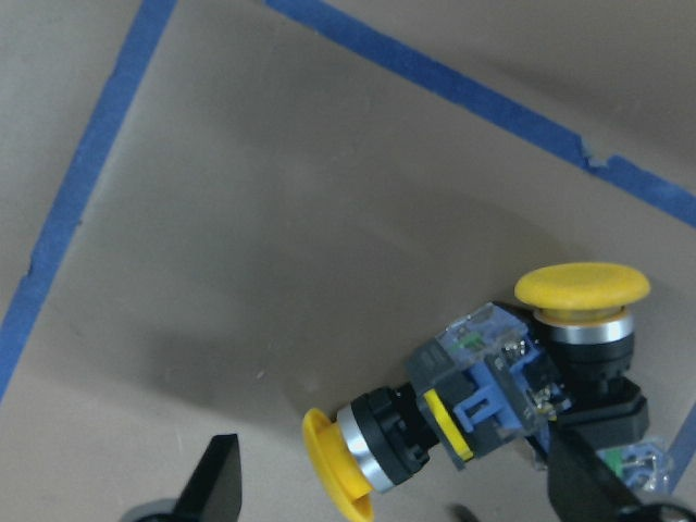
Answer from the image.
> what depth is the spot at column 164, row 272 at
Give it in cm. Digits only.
17.5
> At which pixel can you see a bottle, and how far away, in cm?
not visible
